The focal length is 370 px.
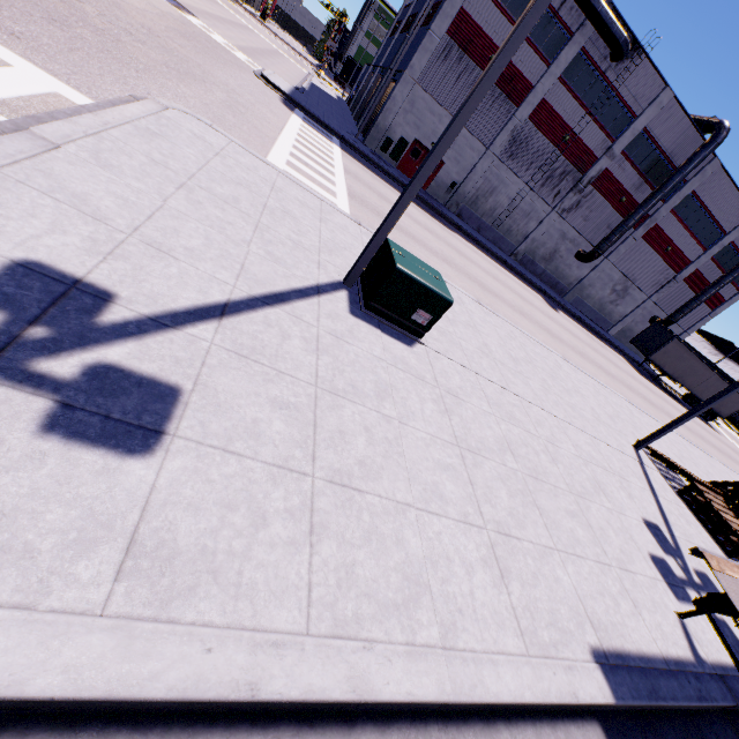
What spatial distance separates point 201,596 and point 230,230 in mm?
5195

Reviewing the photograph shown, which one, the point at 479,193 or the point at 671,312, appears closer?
the point at 479,193

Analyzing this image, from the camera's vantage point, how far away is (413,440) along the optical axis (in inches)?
192

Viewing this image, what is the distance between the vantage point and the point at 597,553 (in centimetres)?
567

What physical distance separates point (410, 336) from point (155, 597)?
18.7ft

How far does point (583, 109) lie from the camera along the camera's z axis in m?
26.8

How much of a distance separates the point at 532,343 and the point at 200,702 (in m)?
13.6

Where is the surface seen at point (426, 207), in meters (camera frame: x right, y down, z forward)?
(3.86, -10.95, 24.94)

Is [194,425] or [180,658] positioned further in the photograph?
[194,425]

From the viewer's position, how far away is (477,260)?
855 inches

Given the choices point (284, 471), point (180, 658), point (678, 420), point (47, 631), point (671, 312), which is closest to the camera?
point (47, 631)

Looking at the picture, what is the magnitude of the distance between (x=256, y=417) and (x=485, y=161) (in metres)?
31.2

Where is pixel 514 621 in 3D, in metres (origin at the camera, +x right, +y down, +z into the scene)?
(1.46, 2.54, 3.73)

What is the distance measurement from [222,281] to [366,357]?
225 centimetres

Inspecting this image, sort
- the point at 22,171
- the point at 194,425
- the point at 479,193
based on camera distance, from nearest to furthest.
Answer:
the point at 194,425 < the point at 22,171 < the point at 479,193

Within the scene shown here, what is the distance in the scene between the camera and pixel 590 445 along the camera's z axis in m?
9.20

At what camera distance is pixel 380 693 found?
2518 mm

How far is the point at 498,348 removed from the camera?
10289 millimetres

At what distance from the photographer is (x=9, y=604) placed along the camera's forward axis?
184 cm

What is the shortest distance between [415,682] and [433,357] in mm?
5231

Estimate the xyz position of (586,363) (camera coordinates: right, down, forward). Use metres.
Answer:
(11.22, -0.33, 19.14)

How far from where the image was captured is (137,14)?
13828 mm

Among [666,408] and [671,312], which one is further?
[671,312]
